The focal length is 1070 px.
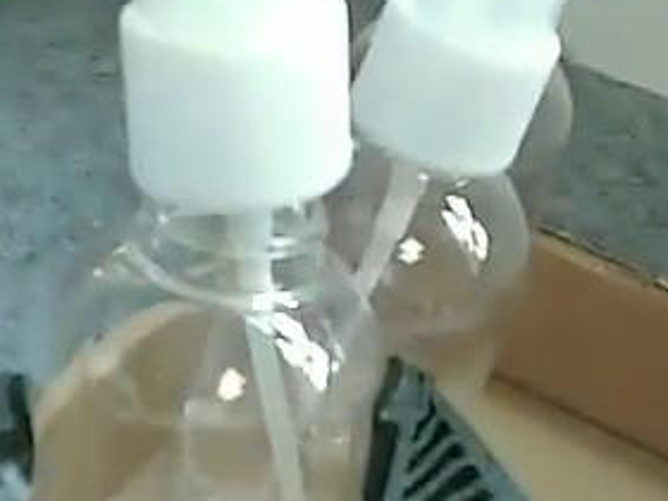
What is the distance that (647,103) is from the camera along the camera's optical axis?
0.367 meters

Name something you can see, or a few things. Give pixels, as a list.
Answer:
- capped bottle (213, 223)

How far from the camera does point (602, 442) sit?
245mm

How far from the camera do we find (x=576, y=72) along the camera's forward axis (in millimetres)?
378

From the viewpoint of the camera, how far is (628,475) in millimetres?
240

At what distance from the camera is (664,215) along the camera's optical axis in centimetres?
32.0

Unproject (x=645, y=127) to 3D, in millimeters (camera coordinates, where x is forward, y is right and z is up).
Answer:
(356, 100, 40)

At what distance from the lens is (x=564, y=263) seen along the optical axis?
9.19 inches

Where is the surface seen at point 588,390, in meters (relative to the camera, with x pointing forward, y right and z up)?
(0.246, 0.056, -0.031)

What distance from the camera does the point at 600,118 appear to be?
35.6 centimetres

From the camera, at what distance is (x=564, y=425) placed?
0.247 metres
